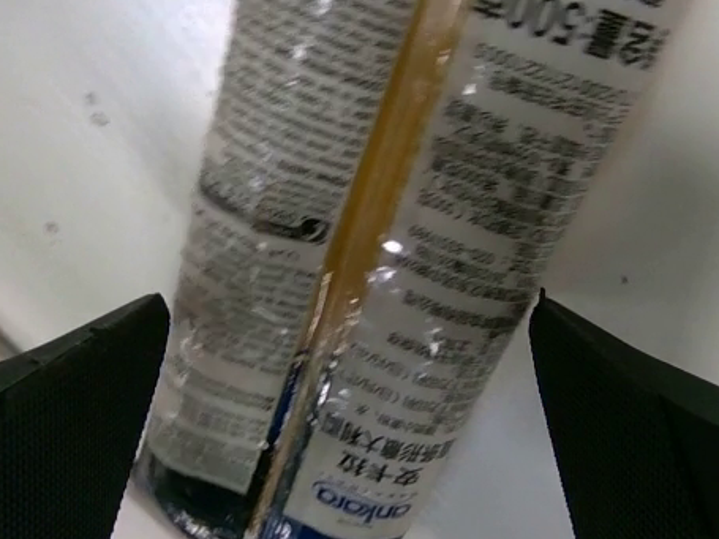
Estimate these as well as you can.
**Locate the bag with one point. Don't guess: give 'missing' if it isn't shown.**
<405, 174>

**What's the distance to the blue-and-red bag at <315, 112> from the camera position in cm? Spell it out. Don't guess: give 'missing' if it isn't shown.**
missing

